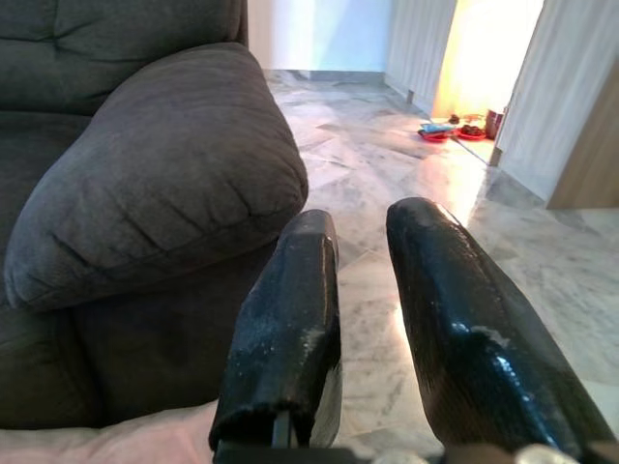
3D dist pixel (55,111) to pixel (87,304): 57 cm.
depth of pixel (97,215): 30 cm.
pixel (145,175) depth value: 30 cm.
nearer of pixel (142,226) and pixel (55,111): Pixel (142,226).
pixel (87,304) or pixel (199,401) farther away: Pixel (199,401).
sensor-to-pixel (254,199) distance: 31 cm.
